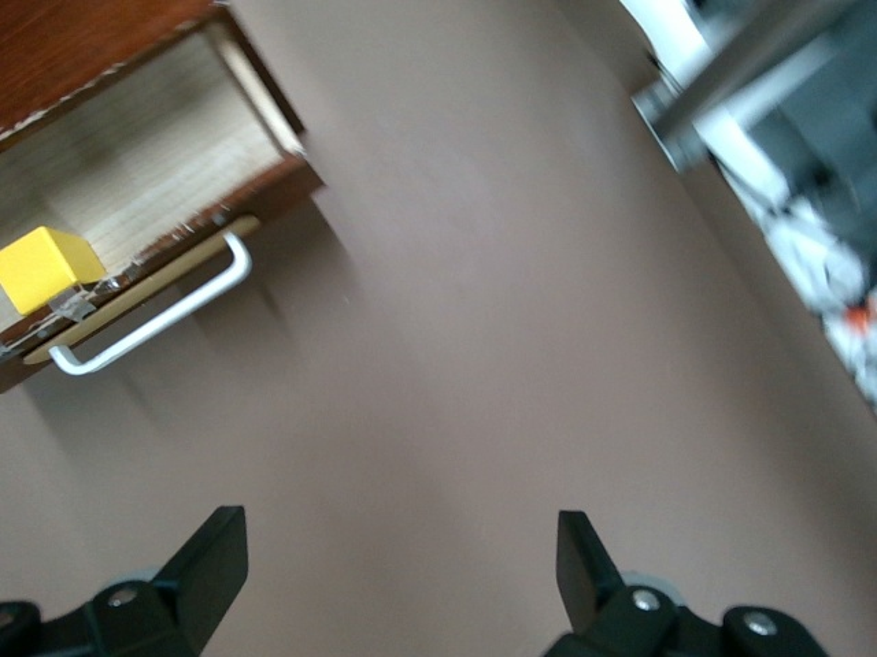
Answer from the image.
Q: Is the target, the white handle, left or right of where the fingers are?
A: With respect to the fingers, the white handle is located on the left.
Q: Right or left: which way to slide the gripper toward the yellow block?
A: The yellow block is positioned to the gripper's left.
